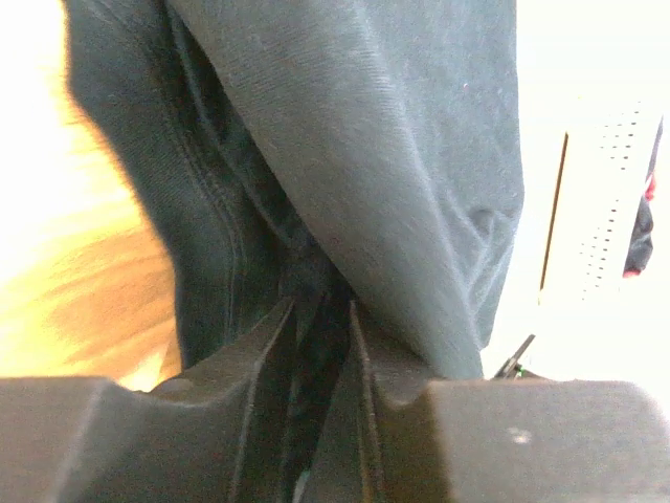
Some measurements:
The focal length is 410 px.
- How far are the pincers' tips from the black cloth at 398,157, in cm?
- 6.7 cm.
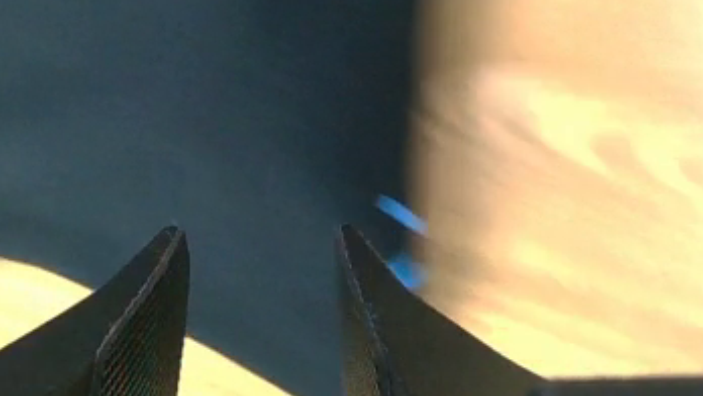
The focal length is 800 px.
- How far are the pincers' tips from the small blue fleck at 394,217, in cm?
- 7.5 cm.
